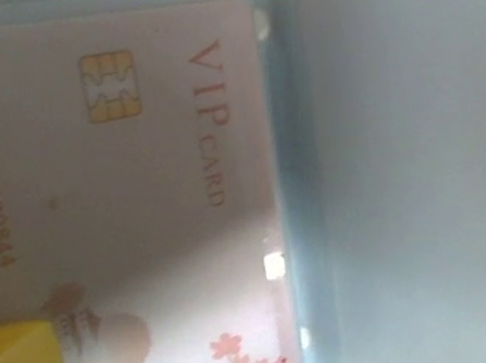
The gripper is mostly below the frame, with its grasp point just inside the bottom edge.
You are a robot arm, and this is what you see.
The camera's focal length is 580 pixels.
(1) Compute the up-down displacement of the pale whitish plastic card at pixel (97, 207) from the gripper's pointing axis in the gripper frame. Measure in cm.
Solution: up 1.6
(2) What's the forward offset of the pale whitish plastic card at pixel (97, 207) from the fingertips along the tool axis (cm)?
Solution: 1.7
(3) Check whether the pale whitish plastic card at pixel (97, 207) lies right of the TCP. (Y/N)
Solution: N
